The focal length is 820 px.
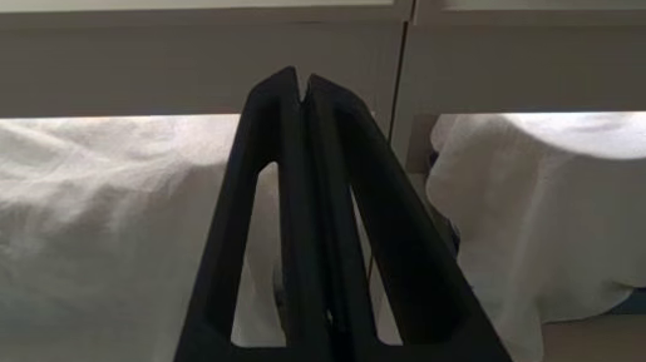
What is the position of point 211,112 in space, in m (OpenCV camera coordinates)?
(-0.090, -0.055, 0.640)

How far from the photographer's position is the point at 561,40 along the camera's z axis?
62.6 centimetres

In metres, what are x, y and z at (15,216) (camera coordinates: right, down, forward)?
(-0.335, 0.038, 0.858)

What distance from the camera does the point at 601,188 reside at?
901mm

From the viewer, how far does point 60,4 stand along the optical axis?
22.35 inches

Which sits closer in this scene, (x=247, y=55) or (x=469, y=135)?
(x=247, y=55)

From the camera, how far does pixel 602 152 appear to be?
887 millimetres

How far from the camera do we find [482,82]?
2.135 feet

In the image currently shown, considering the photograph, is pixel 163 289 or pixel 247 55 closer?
pixel 247 55

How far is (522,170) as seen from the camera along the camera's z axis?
3.005 ft

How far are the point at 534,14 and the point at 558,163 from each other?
12.35 inches

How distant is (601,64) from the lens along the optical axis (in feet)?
2.12

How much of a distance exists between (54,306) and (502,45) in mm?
568

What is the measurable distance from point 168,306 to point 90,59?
14.59 inches

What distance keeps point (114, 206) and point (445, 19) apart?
1.422ft

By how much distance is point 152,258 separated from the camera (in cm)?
88.1

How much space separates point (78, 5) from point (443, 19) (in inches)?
10.38

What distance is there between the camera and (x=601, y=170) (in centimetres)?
89.0

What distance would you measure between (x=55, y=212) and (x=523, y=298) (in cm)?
53.0

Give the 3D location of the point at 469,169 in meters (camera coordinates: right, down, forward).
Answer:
(0.163, -0.014, 0.962)
